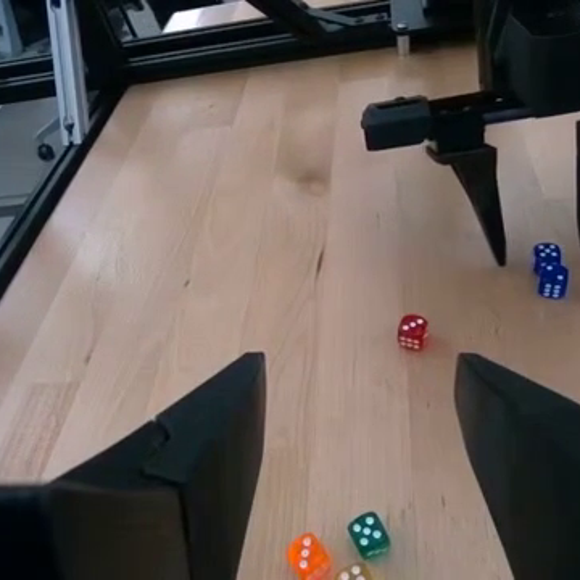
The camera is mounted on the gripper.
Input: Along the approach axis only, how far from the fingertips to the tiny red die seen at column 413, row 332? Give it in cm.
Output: 15.3cm.
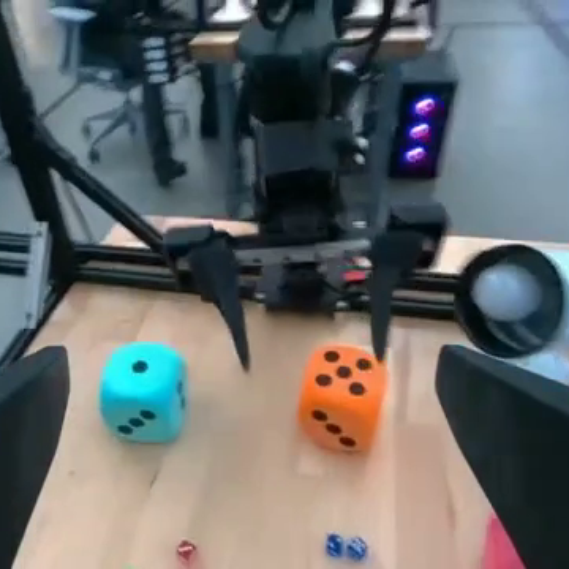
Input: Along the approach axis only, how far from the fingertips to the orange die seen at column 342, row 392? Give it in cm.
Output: 32.7cm.
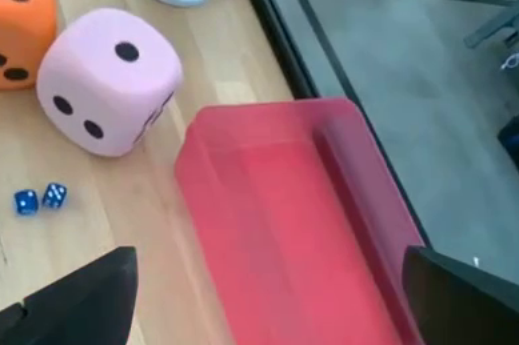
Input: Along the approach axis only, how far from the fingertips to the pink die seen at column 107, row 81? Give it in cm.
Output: 18.8cm.
